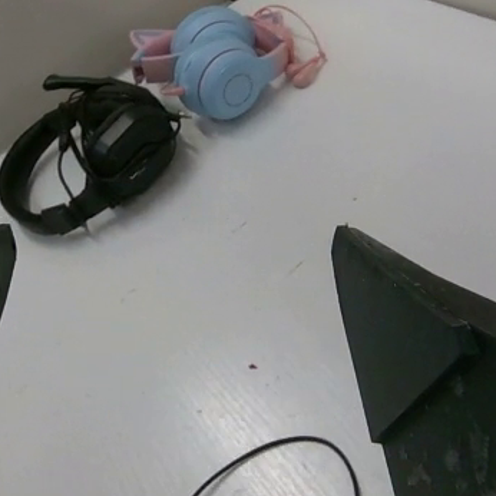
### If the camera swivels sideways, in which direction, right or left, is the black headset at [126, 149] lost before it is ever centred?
right

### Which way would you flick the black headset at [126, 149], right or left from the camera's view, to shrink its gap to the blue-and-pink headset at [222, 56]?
right

